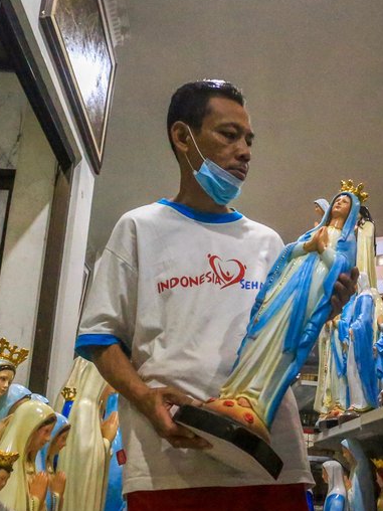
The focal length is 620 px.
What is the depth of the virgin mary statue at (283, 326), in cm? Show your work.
Endpoints: (355, 194), (234, 419)
Physical size ≈ 36.1 cm
Size in the image = √((355 - 234)² + (419 - 194)²) = 255 px
Distance = focal length × physical size / size in the image = 620 × 36.1 / 255 = 87.8 cm
